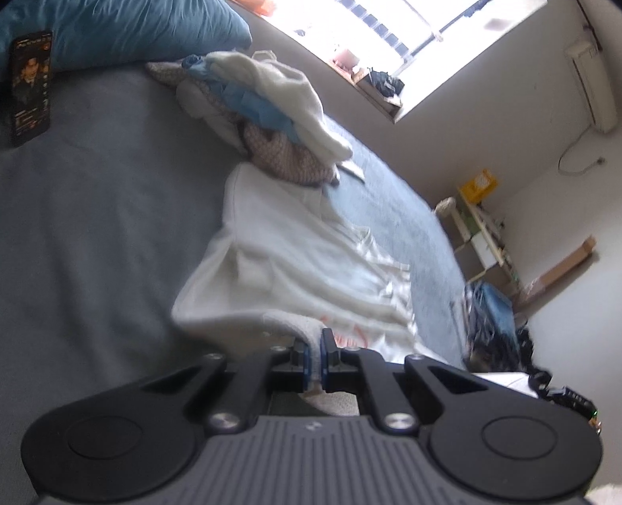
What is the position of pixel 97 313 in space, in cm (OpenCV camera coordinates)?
(-22.3, 6.1, 24.4)

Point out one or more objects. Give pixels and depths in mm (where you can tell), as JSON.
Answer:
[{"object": "grey bed", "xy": [91, 232], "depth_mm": 283}, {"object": "teal pillow", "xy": [123, 25]}, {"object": "white sweatshirt", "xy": [293, 255], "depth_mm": 487}, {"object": "phone", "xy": [31, 85]}]

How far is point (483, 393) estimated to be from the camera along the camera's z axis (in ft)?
0.209

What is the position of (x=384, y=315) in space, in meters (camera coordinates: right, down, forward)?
(0.142, 0.122, 0.553)

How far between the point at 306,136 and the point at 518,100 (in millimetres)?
2063

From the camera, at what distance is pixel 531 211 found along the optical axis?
1955 millimetres

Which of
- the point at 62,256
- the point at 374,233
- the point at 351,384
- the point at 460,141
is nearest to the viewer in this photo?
the point at 351,384

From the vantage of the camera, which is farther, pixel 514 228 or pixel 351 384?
pixel 514 228

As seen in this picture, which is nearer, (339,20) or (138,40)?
(138,40)

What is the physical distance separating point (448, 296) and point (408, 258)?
23.5cm

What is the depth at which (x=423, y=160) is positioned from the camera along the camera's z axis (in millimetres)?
2040

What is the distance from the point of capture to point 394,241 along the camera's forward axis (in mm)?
867

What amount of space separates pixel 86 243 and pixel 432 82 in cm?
225.7

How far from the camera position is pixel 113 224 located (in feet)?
1.019

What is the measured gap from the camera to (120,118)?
0.402 m

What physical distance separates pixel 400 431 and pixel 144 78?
0.741m

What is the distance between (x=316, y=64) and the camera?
162.7 cm

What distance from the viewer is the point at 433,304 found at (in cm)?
81.3
